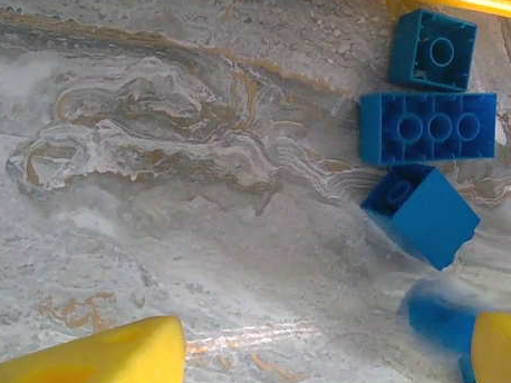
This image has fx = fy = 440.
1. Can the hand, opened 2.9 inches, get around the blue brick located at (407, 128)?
Yes
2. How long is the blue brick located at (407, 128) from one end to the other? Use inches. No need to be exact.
3 inches
